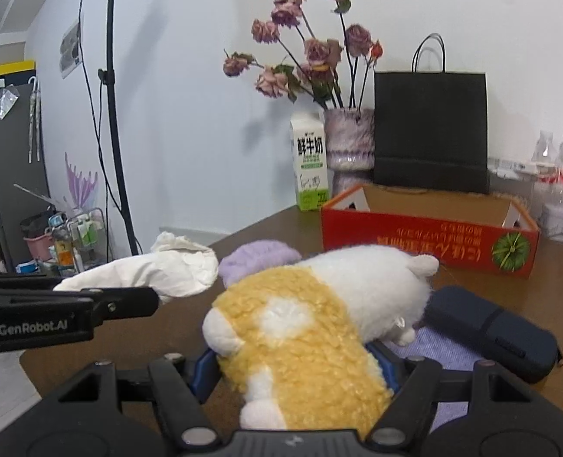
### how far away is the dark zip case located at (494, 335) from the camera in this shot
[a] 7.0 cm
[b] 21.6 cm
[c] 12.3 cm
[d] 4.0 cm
[b] 21.6 cm

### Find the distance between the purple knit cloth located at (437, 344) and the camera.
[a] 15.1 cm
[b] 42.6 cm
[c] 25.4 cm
[c] 25.4 cm

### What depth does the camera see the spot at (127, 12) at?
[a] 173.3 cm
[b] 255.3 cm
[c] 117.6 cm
[c] 117.6 cm

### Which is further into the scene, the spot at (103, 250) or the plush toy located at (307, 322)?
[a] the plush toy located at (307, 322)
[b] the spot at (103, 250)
[b] the spot at (103, 250)

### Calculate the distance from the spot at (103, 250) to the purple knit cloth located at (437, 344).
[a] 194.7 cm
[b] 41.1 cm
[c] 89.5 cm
[a] 194.7 cm

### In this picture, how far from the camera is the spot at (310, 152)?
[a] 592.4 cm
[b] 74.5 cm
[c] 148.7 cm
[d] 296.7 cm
[b] 74.5 cm

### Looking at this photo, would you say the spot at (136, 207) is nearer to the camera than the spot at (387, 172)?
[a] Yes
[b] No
[b] No

